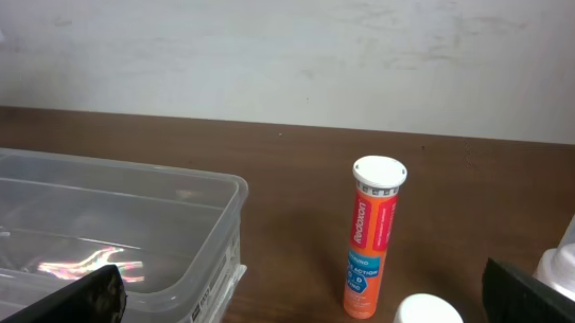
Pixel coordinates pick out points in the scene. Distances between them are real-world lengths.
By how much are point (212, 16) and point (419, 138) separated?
0.396 m

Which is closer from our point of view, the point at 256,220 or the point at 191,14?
the point at 256,220

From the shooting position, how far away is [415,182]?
458mm

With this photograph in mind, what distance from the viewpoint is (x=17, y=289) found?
0.650 feet

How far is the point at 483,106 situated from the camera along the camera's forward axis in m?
0.549

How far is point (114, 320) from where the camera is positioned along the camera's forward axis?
0.270 feet

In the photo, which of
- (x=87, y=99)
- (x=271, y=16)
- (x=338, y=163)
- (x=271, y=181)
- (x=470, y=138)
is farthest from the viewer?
(x=87, y=99)

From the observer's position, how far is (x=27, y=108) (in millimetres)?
702

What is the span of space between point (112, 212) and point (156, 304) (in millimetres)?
167

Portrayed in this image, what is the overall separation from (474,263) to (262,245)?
0.687 ft

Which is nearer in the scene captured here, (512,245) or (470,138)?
(512,245)

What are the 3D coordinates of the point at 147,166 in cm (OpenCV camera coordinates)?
(-12.1, 0.5, 29.8)

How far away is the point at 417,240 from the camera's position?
1.185ft

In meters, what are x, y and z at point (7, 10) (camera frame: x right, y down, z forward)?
(-0.502, -0.272, 0.612)

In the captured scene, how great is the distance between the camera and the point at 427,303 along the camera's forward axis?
0.526 ft

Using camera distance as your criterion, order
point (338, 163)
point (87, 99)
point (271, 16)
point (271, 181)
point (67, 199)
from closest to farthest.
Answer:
point (67, 199)
point (271, 181)
point (338, 163)
point (271, 16)
point (87, 99)

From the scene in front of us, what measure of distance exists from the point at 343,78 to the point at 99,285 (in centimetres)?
53.3

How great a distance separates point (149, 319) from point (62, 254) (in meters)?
0.204

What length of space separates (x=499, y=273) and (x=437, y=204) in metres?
0.361

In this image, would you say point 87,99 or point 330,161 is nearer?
point 330,161

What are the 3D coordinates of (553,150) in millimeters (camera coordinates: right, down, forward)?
(422, -17, 539)

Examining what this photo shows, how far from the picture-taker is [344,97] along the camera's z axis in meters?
0.582

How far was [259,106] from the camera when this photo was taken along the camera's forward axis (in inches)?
24.31
